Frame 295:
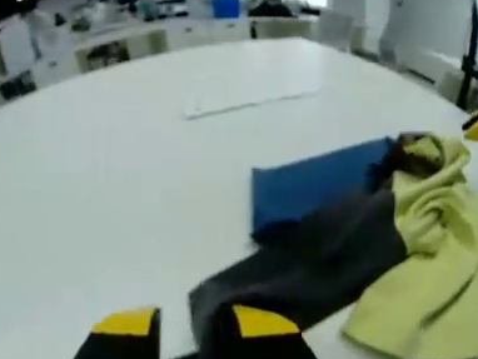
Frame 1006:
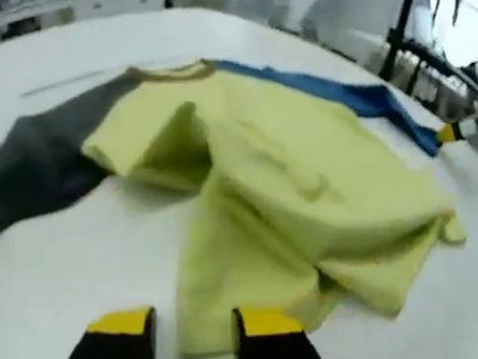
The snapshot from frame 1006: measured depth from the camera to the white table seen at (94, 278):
0.12 meters
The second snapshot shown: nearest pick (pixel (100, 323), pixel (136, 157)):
pixel (100, 323)
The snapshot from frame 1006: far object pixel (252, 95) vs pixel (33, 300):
pixel (252, 95)
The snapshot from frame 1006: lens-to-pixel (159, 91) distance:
0.28 meters
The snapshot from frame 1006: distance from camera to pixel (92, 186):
0.17 meters
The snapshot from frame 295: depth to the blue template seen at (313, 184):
0.28 meters
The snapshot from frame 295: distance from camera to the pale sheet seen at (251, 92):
0.51 meters
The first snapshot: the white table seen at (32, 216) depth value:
0.25 meters
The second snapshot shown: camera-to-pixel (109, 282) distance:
0.12 meters
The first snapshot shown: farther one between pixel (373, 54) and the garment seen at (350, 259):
pixel (373, 54)
